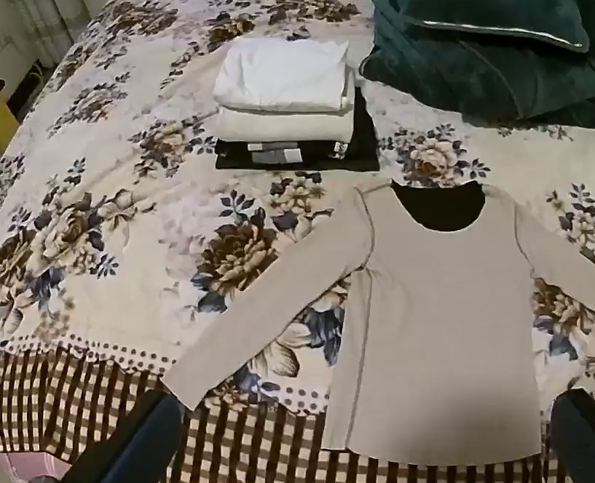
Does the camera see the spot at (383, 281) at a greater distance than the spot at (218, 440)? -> Yep.
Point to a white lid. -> I can't find the white lid in this picture.
